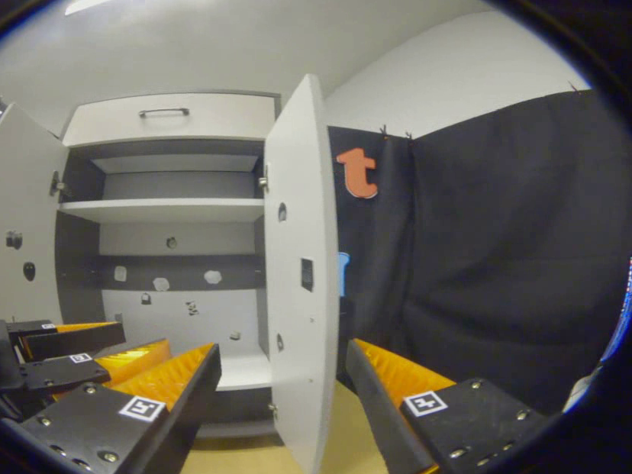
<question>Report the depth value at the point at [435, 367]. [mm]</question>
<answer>941 mm</answer>
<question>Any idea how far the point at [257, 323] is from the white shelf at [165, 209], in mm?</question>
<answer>493 mm</answer>
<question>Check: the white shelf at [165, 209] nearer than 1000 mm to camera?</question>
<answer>Yes</answer>
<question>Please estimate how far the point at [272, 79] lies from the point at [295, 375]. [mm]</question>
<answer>2568 mm</answer>
